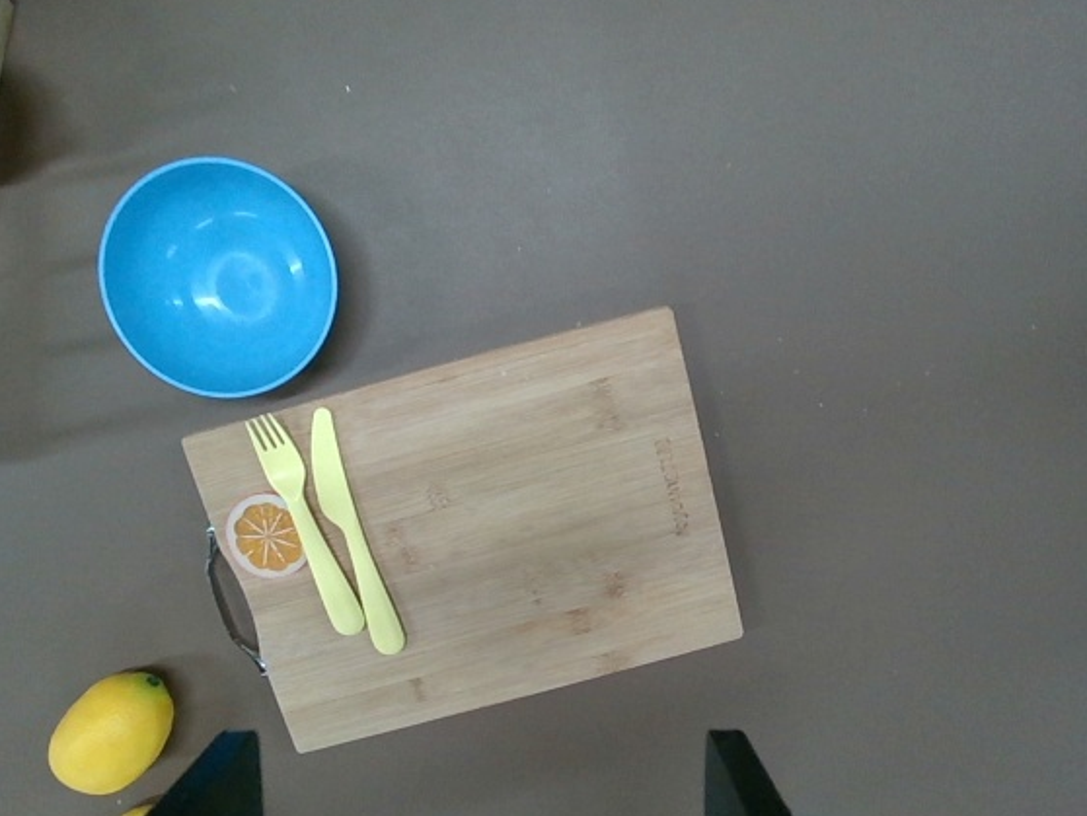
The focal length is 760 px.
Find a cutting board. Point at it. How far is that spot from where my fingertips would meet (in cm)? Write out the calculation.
Where the fingertips would meet: at (484, 747), depth: about 16.4 cm
Cutting board: at (532, 487), depth: about 50.2 cm
Ahead = object depth - fingertip depth = 50.2 - 16.4 = 33.8 cm
Right of the fingertips: about 1.1 cm
Down from the fingertips: about -4.5 cm
Total distance = sqrt(ahead^2 + right^2 + down^2) = sqrt(33.8^2 + 1.1^2 + (-4.5)^2) = 34.1 cm
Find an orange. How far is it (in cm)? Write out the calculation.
Position in the image: (263, 540)
Edges: (247, 499), (278, 577)
Size in pixels = sqrt((278 - 247)^2 + (577 - 499)^2) = 84 px
True size: about 5.6 cm
Distance from the camera = focal length * true size / size in pixels = 760 * 5.6 / 84 = 50.7 cm
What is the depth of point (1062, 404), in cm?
52.1
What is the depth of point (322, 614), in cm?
51.2
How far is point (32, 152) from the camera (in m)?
0.462
